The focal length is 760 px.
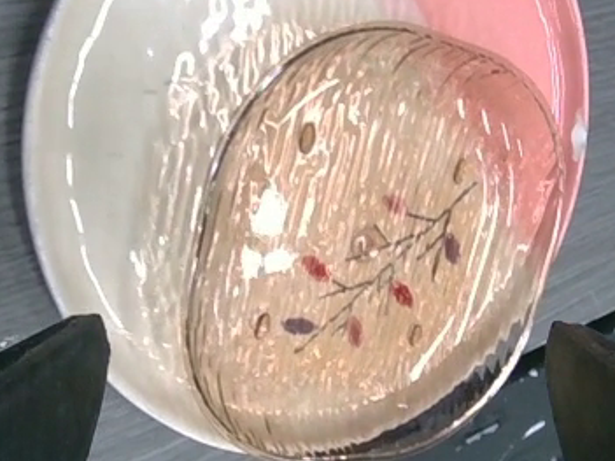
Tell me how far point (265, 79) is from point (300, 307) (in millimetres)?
76

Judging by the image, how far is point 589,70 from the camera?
0.31 metres

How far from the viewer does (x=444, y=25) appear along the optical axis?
0.844 ft

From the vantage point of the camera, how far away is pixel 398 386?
0.28 m

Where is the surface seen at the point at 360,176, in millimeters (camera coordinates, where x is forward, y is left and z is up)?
(253, -18, 18)

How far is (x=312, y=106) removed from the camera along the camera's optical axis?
0.24m

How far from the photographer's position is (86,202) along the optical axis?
0.21m

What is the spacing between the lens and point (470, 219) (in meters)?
0.28

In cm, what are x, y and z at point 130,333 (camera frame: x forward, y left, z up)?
(22.5, 5.2, -3.1)

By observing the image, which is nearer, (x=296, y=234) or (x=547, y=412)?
(x=296, y=234)

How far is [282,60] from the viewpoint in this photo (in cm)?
23.1

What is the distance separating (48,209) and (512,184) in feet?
0.54

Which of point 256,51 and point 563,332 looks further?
point 256,51

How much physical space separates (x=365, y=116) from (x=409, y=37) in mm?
29

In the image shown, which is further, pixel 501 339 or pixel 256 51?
pixel 501 339

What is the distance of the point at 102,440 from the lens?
9.44 inches

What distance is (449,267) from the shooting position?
28.1cm

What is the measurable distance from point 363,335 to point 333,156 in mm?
68

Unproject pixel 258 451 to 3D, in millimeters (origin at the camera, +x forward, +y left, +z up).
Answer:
(241, 15, -70)

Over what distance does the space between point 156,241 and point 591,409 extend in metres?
0.14

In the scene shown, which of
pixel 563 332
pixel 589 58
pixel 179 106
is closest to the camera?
pixel 563 332

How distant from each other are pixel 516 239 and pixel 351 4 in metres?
0.11

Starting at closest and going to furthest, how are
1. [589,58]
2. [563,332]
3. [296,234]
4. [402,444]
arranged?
[563,332], [296,234], [402,444], [589,58]
